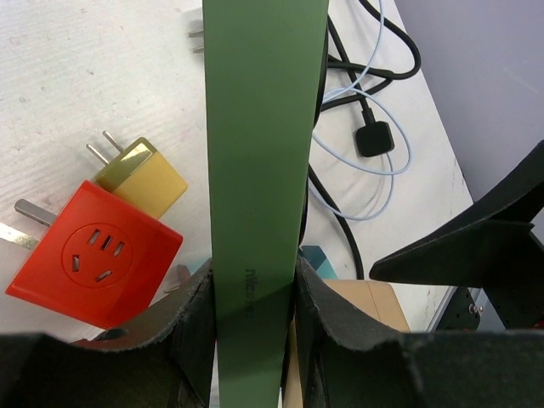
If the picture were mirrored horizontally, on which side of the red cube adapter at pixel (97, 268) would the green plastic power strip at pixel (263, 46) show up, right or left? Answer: Left
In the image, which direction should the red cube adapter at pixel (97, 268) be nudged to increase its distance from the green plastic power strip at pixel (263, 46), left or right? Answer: Left
